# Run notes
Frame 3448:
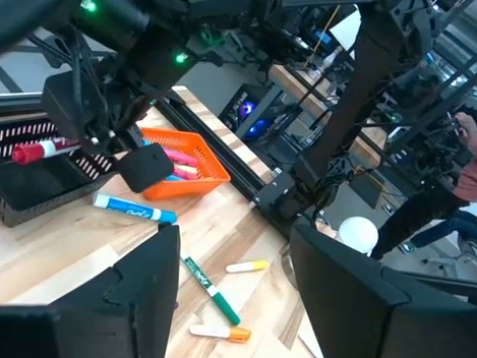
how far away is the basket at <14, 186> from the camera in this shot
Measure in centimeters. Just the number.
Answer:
35.1
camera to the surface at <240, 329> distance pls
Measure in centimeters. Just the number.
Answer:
40.7
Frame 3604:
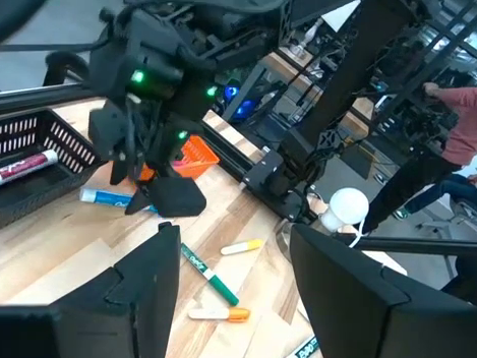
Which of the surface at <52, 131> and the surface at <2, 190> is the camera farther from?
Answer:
surface at <52, 131>
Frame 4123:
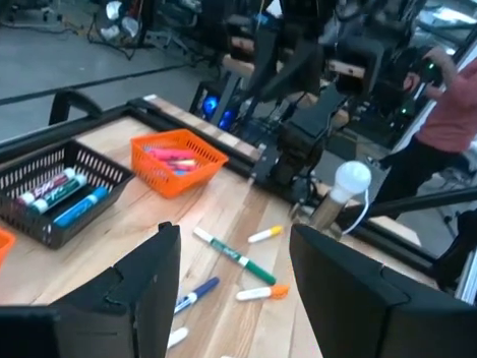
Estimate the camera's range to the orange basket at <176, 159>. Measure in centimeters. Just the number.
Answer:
58.9
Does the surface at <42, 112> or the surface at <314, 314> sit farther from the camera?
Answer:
surface at <42, 112>
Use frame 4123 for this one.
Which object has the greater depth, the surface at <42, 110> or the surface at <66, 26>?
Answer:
surface at <66, 26>
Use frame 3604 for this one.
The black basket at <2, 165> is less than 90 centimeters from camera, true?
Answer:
Yep.
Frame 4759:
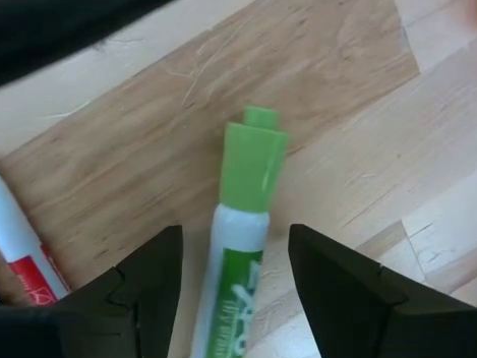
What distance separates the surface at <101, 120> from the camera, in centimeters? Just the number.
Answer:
7.9
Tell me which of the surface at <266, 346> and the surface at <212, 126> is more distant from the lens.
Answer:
surface at <266, 346>
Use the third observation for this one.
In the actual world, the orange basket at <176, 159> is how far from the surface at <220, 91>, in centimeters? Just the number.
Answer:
201.2
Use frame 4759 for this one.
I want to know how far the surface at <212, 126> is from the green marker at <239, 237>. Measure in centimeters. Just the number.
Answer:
2.9
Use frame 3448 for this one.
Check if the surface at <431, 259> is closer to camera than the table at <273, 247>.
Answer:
Nope.
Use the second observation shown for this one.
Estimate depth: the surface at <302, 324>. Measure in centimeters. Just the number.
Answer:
47.0
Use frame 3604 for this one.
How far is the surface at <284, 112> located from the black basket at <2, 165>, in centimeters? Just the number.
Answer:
300.4
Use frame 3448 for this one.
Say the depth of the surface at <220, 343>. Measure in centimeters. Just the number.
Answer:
38.5
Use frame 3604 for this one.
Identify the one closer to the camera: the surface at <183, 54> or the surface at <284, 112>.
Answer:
surface at <183, 54>
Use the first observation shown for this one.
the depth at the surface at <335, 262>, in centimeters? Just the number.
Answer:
8.0
